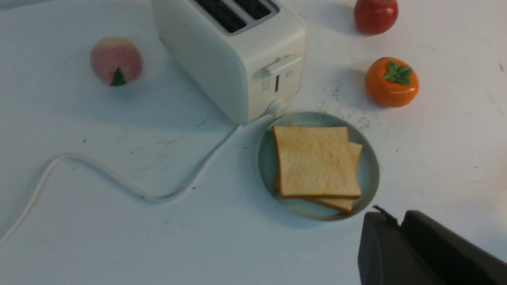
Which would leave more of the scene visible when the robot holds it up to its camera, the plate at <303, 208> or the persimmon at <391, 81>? The persimmon
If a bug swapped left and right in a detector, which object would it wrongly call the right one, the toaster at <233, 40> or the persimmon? The toaster
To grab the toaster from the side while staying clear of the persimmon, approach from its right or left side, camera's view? Left
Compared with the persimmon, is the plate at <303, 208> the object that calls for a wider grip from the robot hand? Yes
